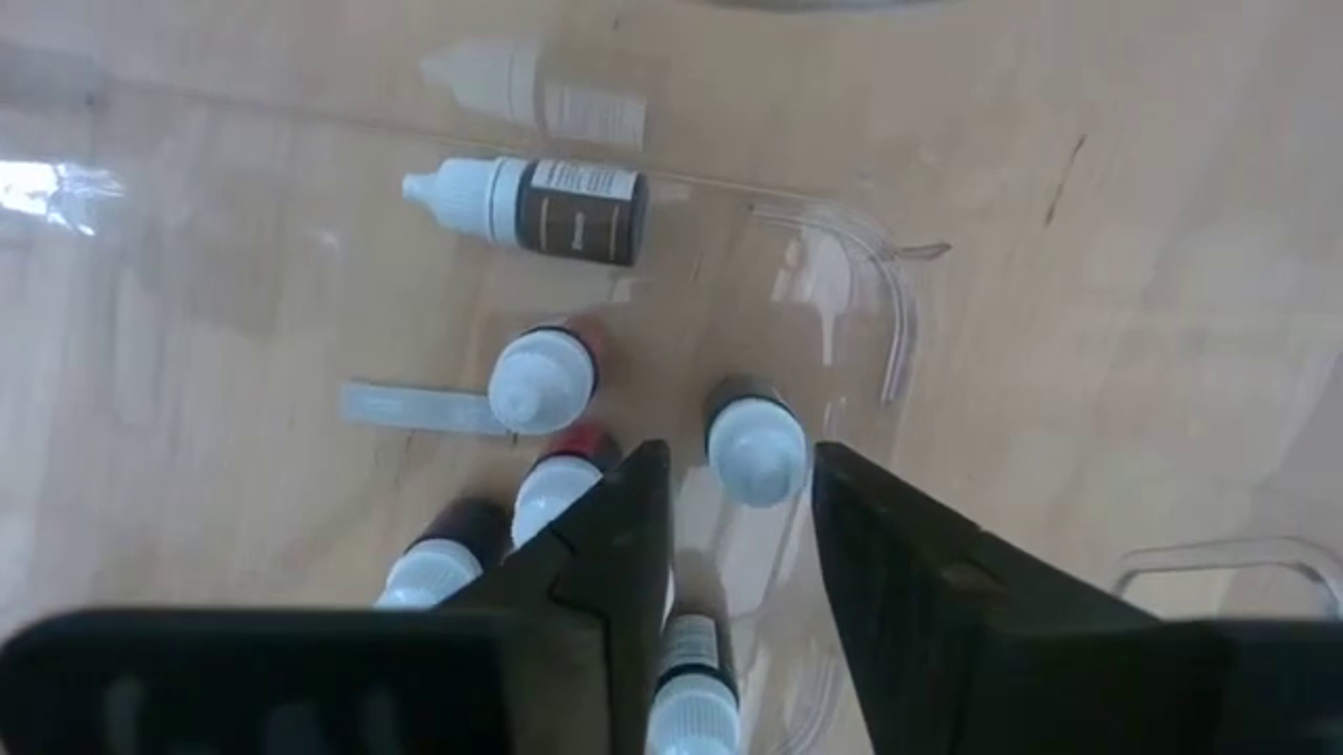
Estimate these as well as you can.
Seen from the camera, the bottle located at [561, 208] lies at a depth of 13 cm.
